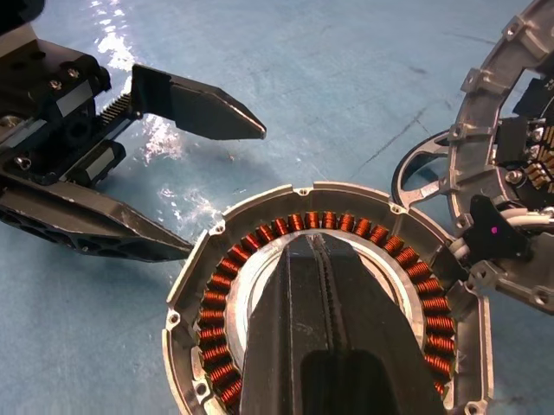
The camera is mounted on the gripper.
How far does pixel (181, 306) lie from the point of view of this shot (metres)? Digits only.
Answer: 0.111
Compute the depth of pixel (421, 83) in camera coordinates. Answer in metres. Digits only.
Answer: 0.220
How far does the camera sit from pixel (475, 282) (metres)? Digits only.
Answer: 0.102
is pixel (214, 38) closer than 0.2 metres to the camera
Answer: no
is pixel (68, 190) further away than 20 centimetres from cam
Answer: no
